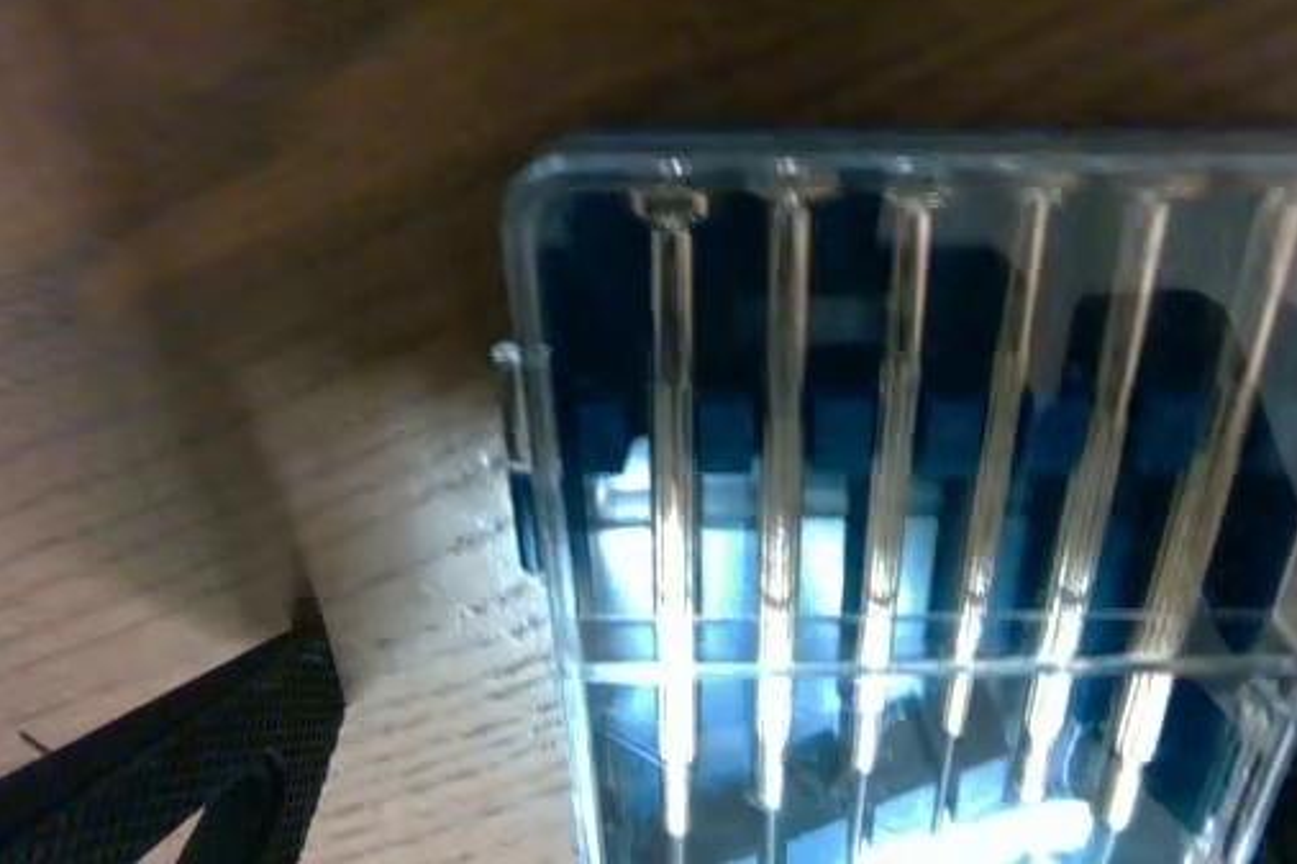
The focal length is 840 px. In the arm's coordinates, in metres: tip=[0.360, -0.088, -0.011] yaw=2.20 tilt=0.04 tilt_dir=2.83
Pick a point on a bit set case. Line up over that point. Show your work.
Bit set case: pixel (970, 398)
Spot straight below the gripper: (723, 704)
Error right in the image ≈ 0.022 m
Error up in the image ≈ 0.041 m
Image right, in the arm's axes = (cos(yaw), sin(yaw)) = (cos(2.20), sin(2.20)) = (-0.589, 0.808)
Image up, in the arm's axes = (-sin(yaw), cos(yaw)) = (-0.808, -0.589)
Move = error right × image right + error up × image up = 0.022 × (-0.589, 0.808) + 0.041 × (-0.808, -0.589) = (-0.046, -0.006) m
Goal = tip + move = (0.360, -0.088) + (-0.046, -0.006) = (0.314, -0.094) m
Length of the move = √((-0.046)² + (-0.006)²) = 0.046 m
Lined up to begin with (within 0.02 m)? 0.046 ≥ 0.02, so no
